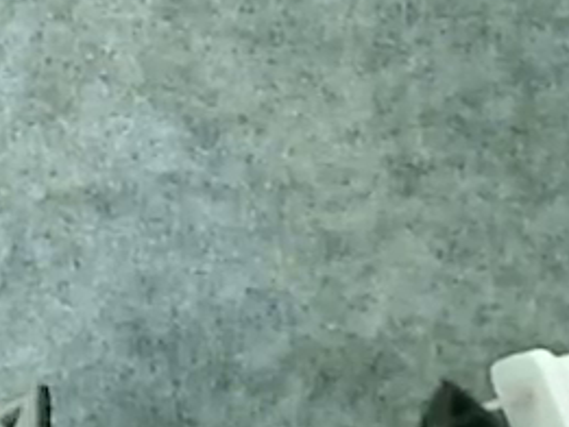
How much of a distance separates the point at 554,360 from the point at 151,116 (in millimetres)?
75

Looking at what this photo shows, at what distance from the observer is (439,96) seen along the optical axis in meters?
0.18

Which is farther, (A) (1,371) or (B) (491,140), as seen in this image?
(B) (491,140)

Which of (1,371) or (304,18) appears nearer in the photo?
(1,371)

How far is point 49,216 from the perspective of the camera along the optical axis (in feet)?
0.53

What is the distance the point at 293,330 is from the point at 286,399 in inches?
0.45

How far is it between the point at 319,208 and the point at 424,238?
1.8cm

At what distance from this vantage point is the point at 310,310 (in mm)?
164

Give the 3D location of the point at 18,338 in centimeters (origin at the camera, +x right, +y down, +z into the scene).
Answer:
(-4.3, 2.0, 15.4)

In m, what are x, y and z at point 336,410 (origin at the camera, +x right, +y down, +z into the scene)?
(0.008, 0.032, 0.160)

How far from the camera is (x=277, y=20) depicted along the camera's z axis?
0.18 meters

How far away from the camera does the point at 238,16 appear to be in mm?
176

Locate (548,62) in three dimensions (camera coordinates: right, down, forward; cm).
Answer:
(4.6, -2.7, 18.4)

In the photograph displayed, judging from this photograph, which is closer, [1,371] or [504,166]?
[1,371]

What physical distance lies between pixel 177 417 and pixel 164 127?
49 mm

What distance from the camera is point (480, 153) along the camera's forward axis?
17.7 centimetres

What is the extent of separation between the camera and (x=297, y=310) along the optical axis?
164 mm

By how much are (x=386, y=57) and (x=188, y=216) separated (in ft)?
0.15

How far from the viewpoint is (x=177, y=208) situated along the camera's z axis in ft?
0.54

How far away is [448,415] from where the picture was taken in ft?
0.39
